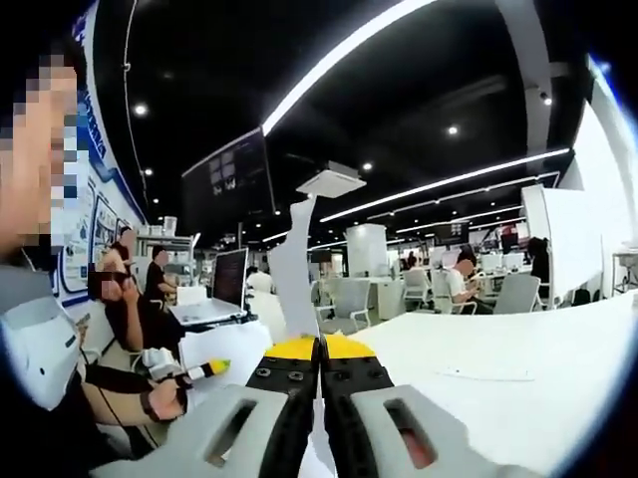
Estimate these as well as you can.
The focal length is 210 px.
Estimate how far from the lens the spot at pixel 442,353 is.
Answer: about 0.52 m
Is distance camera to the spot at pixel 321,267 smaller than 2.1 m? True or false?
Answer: false
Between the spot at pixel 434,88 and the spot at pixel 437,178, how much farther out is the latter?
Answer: about 2.14 m
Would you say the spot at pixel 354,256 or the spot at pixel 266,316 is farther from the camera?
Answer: the spot at pixel 354,256
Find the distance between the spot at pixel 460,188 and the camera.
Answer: about 4.25 m
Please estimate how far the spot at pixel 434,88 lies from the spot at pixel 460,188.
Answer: about 3.45 m
